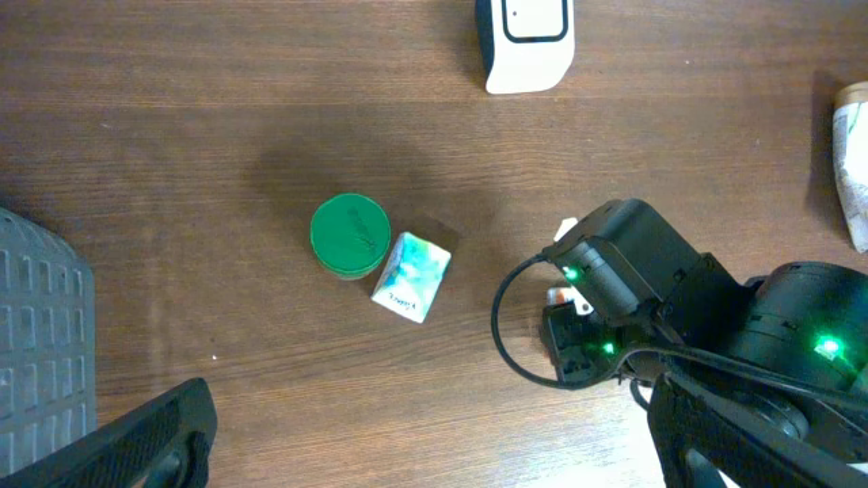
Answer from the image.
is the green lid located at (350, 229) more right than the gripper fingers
no

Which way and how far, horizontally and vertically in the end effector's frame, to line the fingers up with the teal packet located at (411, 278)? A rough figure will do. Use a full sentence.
To center the teal packet located at (411, 278) on the tool axis, the gripper moves 0.02 metres to the left and 0.14 metres down.

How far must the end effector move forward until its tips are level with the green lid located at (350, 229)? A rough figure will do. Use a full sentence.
Depth-wise, along the approach, the green lid located at (350, 229) lies in front of the fingers by 0.26 metres.

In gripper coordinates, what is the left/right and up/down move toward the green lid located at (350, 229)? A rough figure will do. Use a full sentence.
In the gripper's own frame, pointing the fingers straight at the green lid located at (350, 229) calls for a shift of 0.07 metres to the left and 0.08 metres down.

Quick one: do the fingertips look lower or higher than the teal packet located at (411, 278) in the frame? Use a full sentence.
In the frame, the fingertips appear lower than the teal packet located at (411, 278).

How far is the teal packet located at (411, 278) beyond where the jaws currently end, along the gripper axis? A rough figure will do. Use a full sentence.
Projected onto the approach axis, the distance from the fingertips to the teal packet located at (411, 278) comes to 0.29 metres.

